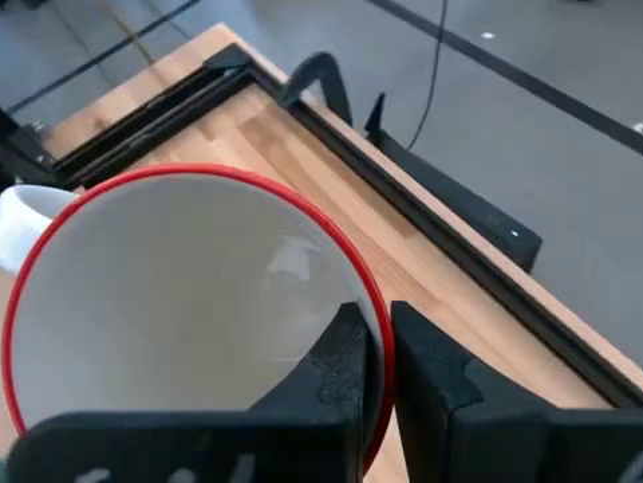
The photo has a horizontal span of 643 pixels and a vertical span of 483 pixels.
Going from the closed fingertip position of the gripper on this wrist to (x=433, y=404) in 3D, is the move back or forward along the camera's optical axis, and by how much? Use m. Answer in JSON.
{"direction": "back", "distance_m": 0.041}

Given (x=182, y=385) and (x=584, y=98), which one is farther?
(x=584, y=98)

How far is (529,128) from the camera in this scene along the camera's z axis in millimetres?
1511

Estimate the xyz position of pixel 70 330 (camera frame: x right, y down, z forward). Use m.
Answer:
(-0.060, 0.021, 0.105)

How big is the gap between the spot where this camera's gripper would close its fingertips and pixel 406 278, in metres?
0.33

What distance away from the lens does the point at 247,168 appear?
1.841 feet

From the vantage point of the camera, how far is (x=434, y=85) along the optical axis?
5.658ft

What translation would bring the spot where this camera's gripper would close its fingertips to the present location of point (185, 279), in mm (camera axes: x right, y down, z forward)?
(-51, -9, 9)

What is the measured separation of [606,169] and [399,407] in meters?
1.58

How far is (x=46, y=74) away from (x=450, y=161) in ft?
7.13

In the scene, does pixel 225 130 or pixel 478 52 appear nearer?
pixel 225 130

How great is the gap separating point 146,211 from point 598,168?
1.59m

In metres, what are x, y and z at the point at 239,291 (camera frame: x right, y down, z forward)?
(-0.023, 0.014, 0.124)

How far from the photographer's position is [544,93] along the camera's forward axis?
1.59m

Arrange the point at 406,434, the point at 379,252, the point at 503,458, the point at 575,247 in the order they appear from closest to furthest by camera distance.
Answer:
the point at 503,458
the point at 406,434
the point at 379,252
the point at 575,247

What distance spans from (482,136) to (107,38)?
81.75 inches

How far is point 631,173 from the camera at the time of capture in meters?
1.33

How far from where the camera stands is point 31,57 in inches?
97.41

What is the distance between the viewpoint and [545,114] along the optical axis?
1.53 meters

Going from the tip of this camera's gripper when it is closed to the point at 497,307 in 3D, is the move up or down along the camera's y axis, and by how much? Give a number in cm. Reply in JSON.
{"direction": "down", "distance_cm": 4.3}

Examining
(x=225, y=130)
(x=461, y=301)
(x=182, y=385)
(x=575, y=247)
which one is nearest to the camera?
(x=182, y=385)

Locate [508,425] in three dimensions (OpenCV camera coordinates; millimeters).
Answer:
(20, 20, 45)

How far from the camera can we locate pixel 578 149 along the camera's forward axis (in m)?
1.42

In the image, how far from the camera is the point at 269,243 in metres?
0.12

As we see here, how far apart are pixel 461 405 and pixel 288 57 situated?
2.16 m

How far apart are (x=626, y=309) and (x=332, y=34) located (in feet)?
5.44

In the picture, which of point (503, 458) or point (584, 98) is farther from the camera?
point (584, 98)
